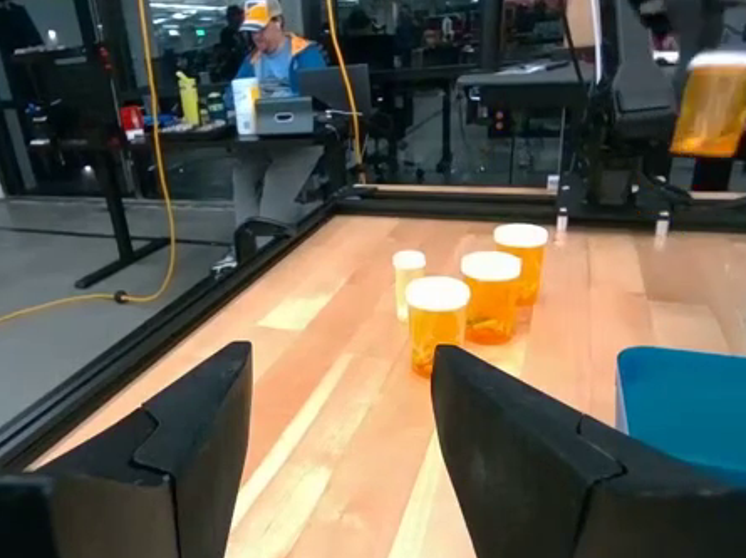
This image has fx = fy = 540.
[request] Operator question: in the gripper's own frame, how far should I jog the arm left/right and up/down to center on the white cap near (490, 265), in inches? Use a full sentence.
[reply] To center the white cap near (490, 265) on the tool axis, the gripper moves 5.6 inches to the right and 3.2 inches down.
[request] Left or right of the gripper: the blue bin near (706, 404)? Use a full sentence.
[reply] In this image, the blue bin near (706, 404) sits on the gripper's right.
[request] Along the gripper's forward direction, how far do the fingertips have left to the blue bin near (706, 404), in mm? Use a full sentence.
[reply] Ignoring sideways offset, the blue bin near (706, 404) is ahead of the fingertips along the tool axis by 156 millimeters.
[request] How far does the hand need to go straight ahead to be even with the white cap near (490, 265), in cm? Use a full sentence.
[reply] Measured along the approach axis, the fingertips are short of the white cap near (490, 265) by 31.0 centimeters.
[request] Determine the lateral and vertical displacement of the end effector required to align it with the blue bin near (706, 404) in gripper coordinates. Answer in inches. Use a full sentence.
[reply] Aligning the claw with the blue bin near (706, 404) in the gripper's frame takes 8.4 inches to the right and 4.3 inches down.
